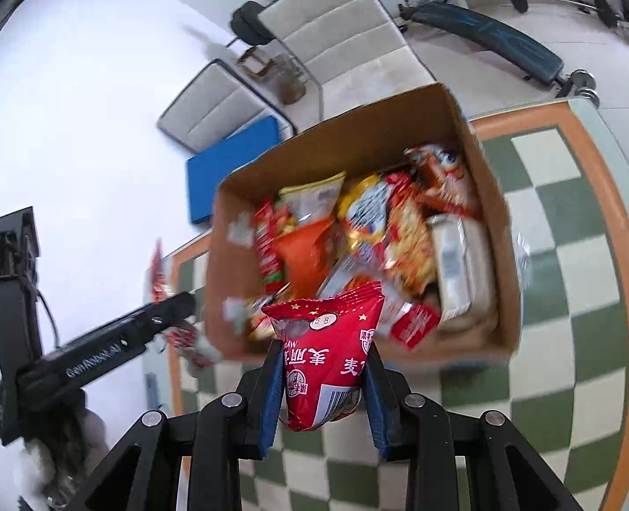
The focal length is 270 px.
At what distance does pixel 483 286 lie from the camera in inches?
8.41

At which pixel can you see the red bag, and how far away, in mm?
(324, 363), 96 mm

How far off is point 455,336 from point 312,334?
220 mm

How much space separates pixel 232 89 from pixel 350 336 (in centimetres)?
106.6

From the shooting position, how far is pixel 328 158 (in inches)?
13.46

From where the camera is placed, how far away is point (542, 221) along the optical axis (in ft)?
0.749

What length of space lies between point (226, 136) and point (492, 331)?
1.171m

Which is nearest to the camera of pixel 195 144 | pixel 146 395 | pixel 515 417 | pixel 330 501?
pixel 515 417

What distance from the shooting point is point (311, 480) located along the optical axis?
1.007 feet

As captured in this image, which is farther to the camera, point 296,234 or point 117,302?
point 117,302

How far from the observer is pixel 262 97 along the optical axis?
0.927 m

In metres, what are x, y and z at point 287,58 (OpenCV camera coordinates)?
(-0.208, -1.463, 1.605)

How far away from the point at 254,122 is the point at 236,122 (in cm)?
7.8

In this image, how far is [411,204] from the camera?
281 millimetres

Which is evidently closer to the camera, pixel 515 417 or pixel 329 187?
pixel 515 417

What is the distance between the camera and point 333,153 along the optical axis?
33.0 cm

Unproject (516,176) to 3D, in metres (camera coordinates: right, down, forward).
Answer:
(0.246, -0.104, 0.256)

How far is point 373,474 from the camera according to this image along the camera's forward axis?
263mm
